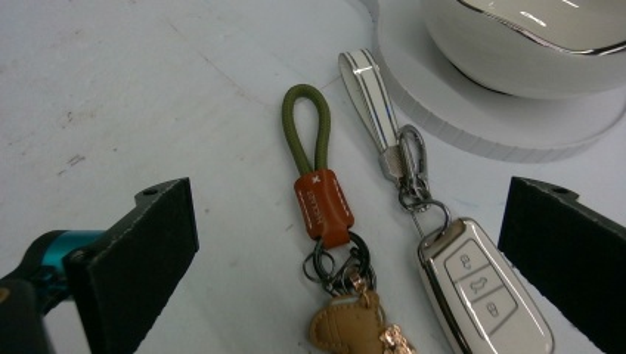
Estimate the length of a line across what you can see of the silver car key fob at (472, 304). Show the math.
Real size ~ 3.9 cm
Edge pixels: (441, 322), (517, 279)
Apparent size = sqrt((517 - 441)**2 + (322 - 279)**2) = 87 px
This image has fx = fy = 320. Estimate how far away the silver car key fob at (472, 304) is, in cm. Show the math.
Distance = focal length * real size / apparent size = 320 * 3.9 / 87 = 14.3 cm
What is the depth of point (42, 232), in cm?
16.1
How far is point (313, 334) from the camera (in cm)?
13.9
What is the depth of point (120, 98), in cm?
20.1
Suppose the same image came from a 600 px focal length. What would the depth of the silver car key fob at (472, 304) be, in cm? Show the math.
Distance = focal length * real size / apparent size = 600 * 3.9 / 87 = 26.9 cm
